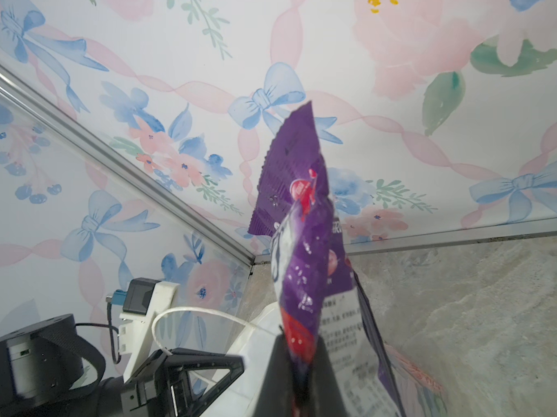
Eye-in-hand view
[request] need distance the point at [49, 112] to the point at [62, 287]
Use metres. Roughly is fine.
[reply] Approximately 0.32 metres.
[request] What is the Euclidean distance between the point at [200, 413] and the point at [81, 60] in metres? Roughly is fine.
[reply] Approximately 0.52 metres.
[request] The point at [247, 349] is less than 0.7 metres from camera, true?
[reply] Yep.
[request] Guess how far the point at [49, 112] is from the lens. Use metres. Roughly is fine.
[reply] Approximately 0.57 metres.
[request] For the point at [47, 96] and the point at [81, 60], how much farther from the camera is the first in metres? Roughly is fine.
[reply] Approximately 0.09 metres.
[request] camera to the point at [226, 73] distance pls
Use metres. Roughly is fine.
[reply] Approximately 0.41 metres.
[request] What's the as-the-crow-flies distance from the point at [247, 349] to the point at [47, 96] in metres? Roughly is fine.
[reply] Approximately 0.59 metres.
[request] Given the point at [200, 413] and the point at [62, 287], return the one farther from the camera.
[reply] The point at [62, 287].
